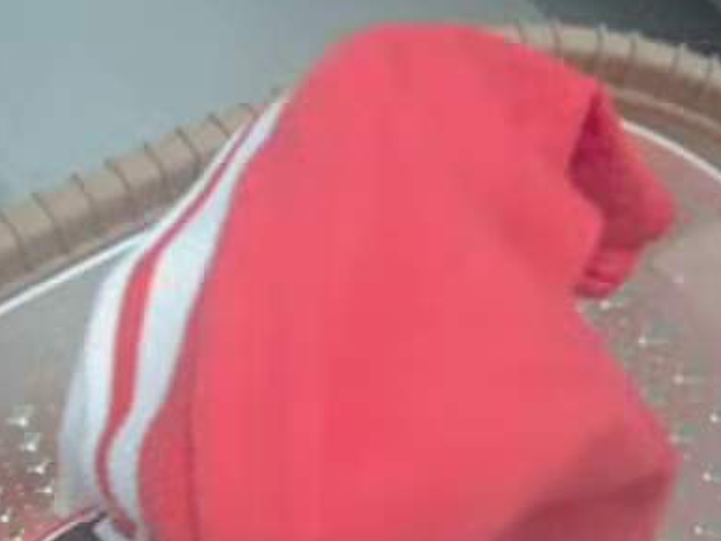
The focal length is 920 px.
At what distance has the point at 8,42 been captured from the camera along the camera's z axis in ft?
1.094

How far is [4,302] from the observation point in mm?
149

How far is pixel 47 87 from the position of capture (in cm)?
33.1

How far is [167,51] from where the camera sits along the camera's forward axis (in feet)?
1.146

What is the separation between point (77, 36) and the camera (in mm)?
342

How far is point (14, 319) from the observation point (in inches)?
6.00

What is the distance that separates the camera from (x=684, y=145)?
0.177m
